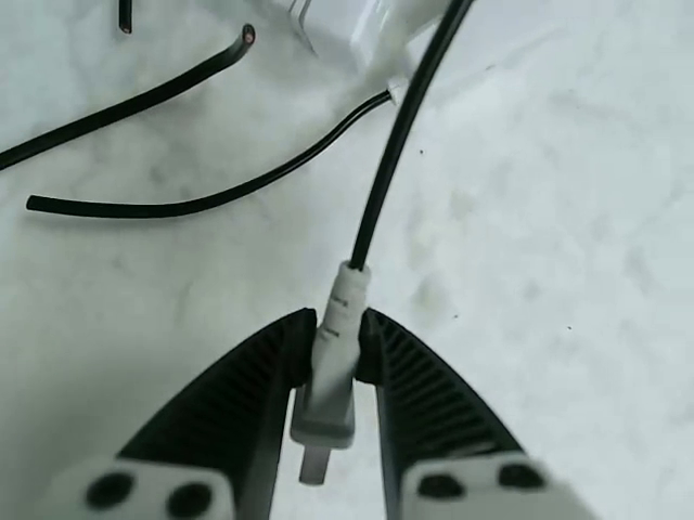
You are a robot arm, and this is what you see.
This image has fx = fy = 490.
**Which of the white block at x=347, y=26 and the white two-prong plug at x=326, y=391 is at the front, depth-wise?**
The white two-prong plug

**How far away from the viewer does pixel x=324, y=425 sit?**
12 centimeters

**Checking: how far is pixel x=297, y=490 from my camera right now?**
17 centimeters

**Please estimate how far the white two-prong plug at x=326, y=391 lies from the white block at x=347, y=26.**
11 centimeters

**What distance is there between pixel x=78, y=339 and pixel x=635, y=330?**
20 centimeters

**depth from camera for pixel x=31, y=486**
17 centimeters

